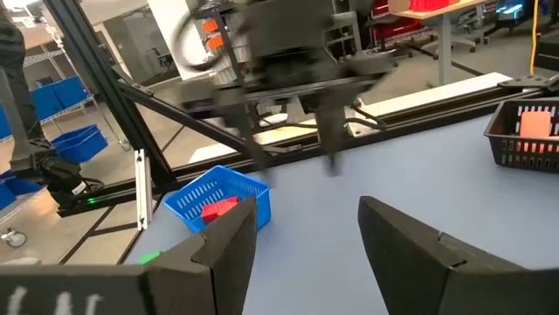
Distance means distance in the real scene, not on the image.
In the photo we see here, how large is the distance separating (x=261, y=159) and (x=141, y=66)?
435.8 cm

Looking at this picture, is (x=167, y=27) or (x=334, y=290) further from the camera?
(x=167, y=27)

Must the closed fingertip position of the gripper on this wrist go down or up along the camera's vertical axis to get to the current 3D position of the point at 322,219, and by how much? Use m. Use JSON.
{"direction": "down", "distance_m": 0.064}

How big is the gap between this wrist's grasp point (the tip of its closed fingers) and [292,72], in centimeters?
15.3

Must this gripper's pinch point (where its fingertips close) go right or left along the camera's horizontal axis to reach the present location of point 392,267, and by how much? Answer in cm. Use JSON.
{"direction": "right", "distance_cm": 2.1}

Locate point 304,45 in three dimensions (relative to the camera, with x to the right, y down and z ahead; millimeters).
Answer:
(16, -77, 192)

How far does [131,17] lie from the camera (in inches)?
143.74

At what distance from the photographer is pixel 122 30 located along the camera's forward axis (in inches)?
145.53

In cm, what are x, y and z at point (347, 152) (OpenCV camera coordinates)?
(12.3, -1.2, 51.8)

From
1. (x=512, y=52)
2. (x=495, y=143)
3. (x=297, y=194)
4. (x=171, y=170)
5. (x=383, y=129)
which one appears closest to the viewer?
(x=495, y=143)

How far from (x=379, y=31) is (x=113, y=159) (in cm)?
341.9

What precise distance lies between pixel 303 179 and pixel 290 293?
21.2 cm

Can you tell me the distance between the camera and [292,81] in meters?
0.235

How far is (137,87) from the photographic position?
0.488m

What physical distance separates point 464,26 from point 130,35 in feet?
13.816

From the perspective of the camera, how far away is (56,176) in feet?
1.891

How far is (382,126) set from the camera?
0.515 m

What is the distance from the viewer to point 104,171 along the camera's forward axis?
266.6cm

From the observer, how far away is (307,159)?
538 millimetres

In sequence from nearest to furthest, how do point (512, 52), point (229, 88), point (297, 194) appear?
point (229, 88) → point (297, 194) → point (512, 52)

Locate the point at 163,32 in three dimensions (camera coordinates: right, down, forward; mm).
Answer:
(-1562, -1691, 3763)

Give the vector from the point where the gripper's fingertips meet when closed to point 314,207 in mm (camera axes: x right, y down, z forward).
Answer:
(40, 52, 302)

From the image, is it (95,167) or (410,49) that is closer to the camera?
(95,167)

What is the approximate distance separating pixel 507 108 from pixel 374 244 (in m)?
0.446

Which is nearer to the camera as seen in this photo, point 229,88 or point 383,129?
point 229,88

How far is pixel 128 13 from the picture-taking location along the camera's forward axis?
3.630 m

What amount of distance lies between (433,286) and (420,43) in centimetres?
428.4
